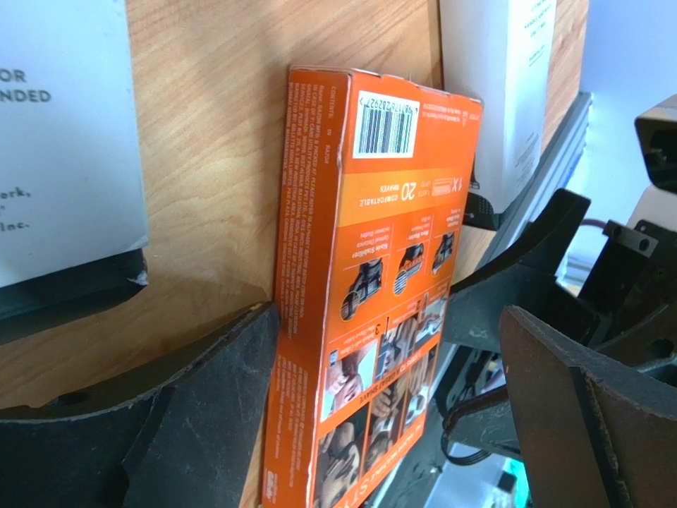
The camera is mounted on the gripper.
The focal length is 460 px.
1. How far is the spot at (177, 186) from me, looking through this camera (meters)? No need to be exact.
About 0.12m from the camera.
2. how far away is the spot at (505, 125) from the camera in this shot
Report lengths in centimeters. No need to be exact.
I'd say 20cm.
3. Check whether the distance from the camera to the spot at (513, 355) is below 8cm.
Nope.
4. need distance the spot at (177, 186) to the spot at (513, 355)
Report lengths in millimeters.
About 101mm.
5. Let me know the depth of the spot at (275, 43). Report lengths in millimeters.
Looks like 128mm.
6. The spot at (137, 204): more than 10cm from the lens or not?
Nope.
